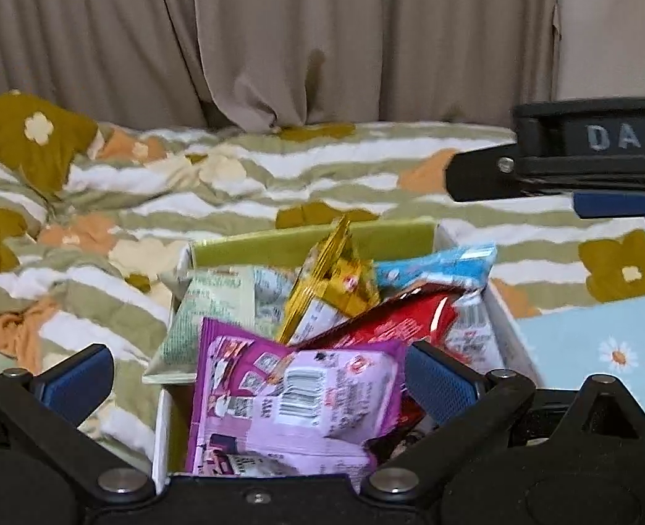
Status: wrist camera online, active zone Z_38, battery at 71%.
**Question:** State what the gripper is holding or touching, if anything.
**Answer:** The gripper does not appear to be holding anything, as its jaws are open in front of the box of packets.

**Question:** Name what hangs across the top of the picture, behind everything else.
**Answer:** It is a plain greyish-brown curtain.

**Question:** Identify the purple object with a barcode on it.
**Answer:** It is a shiny purple snack-style packet.

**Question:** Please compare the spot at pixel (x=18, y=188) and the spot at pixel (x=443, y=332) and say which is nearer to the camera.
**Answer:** The spot at pixel (x=443, y=332).

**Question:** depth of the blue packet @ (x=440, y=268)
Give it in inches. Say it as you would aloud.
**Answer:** Fourteen inches.

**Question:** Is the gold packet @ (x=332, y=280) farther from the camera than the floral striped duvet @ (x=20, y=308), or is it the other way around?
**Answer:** The floral striped duvet.

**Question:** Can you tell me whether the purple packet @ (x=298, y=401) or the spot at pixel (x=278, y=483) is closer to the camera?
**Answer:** The spot at pixel (x=278, y=483).

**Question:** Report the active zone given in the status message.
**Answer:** The active zone is Z_38.

